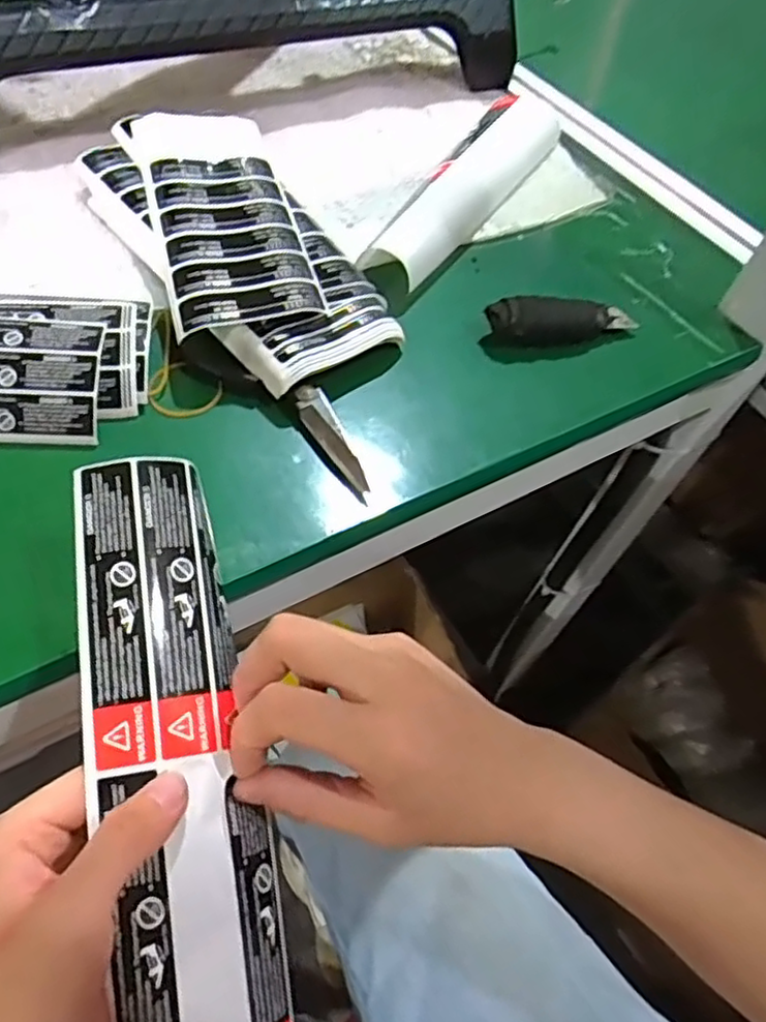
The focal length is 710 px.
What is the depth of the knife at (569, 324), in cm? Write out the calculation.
Edges: (486, 320), (634, 321)
True span parallel to the image plane ≈ 9.2 cm
Span in the image = √((634 − 486)² + (321 − 320)²) = 148 px
Distance from the camera = focal length × true span ÷ span in the image = 710 × 9.2 ÷ 148 = 44.1 cm
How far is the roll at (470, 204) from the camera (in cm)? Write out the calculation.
Edges: (547, 103), (401, 267)
True span parallel to the image plane ≈ 16.1 cm
Span in the image = √((547 − 401)² + (267 − 103)²) = 220 px
Distance from the camera = focal length × true span ÷ span in the image = 710 × 16.1 ÷ 220 = 52.0 cm
